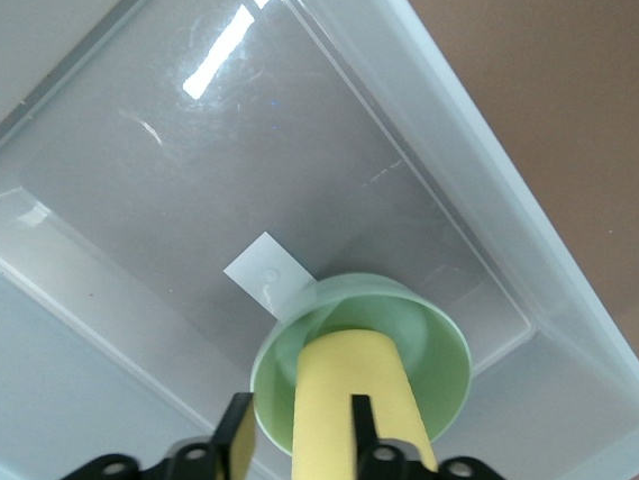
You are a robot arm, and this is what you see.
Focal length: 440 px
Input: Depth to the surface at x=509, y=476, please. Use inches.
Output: Maybe 9 in.
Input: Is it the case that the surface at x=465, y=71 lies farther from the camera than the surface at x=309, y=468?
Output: Yes.
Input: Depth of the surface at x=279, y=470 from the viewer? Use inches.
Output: It's roughly 12 in from the lens.
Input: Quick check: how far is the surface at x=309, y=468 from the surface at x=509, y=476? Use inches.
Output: Somewhere around 5 in.
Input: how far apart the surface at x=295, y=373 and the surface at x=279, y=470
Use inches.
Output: About 4 in apart.
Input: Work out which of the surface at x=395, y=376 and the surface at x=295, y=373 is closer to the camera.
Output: The surface at x=395, y=376 is closer.
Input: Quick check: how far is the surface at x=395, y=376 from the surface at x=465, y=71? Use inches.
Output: ~6 in
